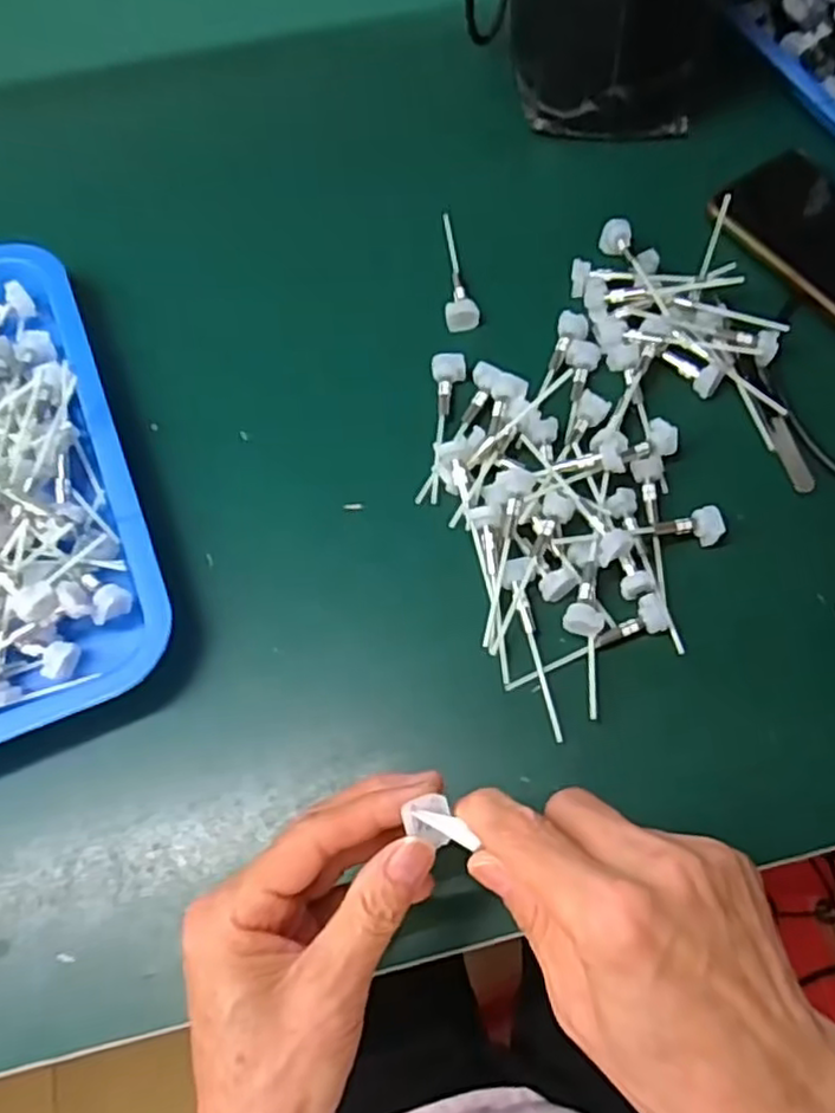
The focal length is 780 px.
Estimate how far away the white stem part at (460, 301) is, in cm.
45.8
